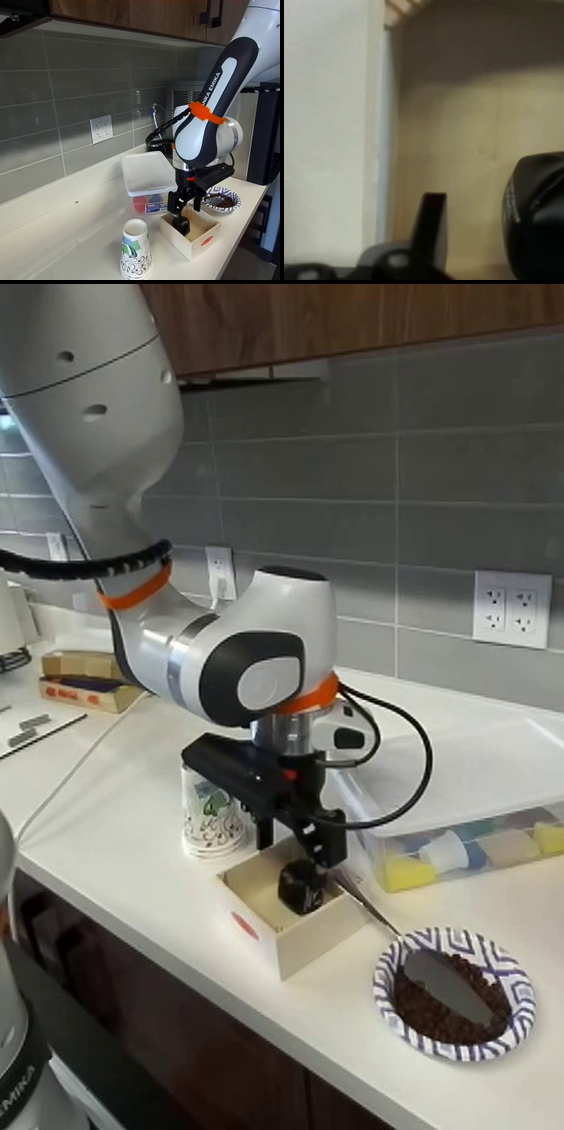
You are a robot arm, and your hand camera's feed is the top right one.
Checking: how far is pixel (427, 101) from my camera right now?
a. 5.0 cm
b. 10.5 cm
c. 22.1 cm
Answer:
c. 22.1 cm
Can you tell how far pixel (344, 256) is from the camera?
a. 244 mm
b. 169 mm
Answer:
a. 244 mm
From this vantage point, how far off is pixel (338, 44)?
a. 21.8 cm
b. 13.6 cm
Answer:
a. 21.8 cm
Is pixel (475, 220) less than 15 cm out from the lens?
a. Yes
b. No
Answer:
b. No
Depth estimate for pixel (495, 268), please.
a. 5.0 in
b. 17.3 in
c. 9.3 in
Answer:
c. 9.3 in
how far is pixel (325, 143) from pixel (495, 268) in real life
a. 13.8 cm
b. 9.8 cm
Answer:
b. 9.8 cm
